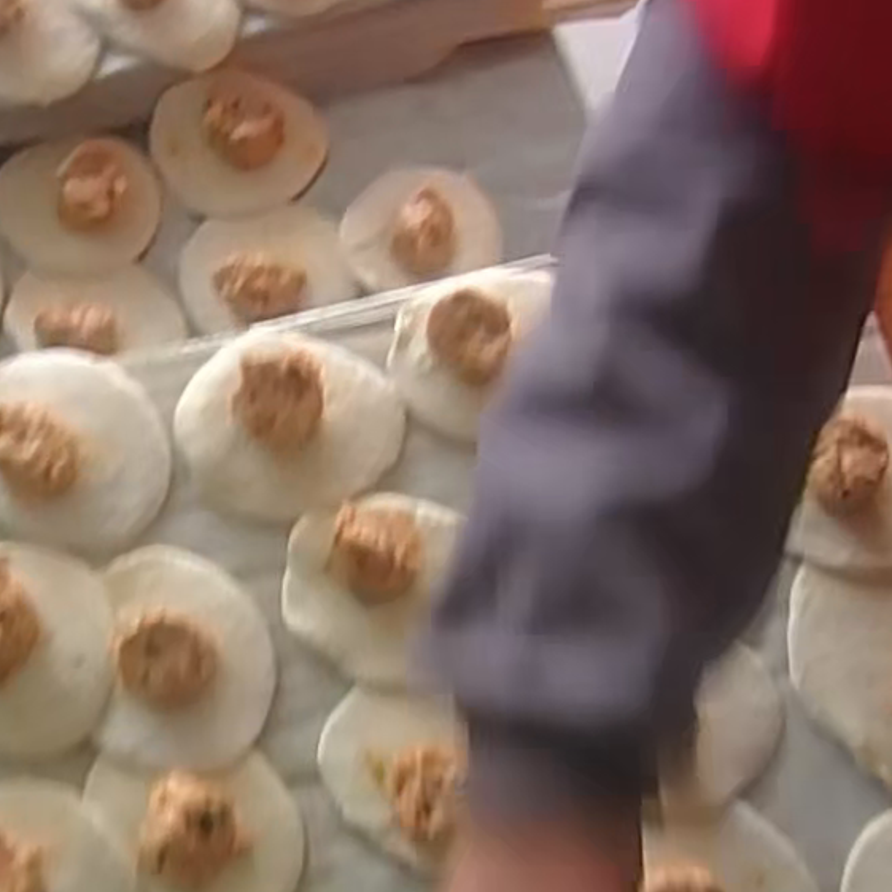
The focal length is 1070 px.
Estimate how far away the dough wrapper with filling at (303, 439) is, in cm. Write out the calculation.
Edge pixels: (172, 427), (406, 427)
Actual size ~ 11.0 cm
Size in pixels = 406 - 172 = 234 px
Distance = focal length * actual size / size in pixels = 1070 * 11.0 / 234 = 50.3 cm
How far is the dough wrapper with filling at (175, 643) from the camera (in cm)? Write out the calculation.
Edge pixels: (186, 550), (186, 770)
Actual size ~ 9.9 cm
Size in pixels = 770 - 550 = 220 px
Distance = focal length * actual size / size in pixels = 1070 * 9.9 / 220 = 48.1 cm
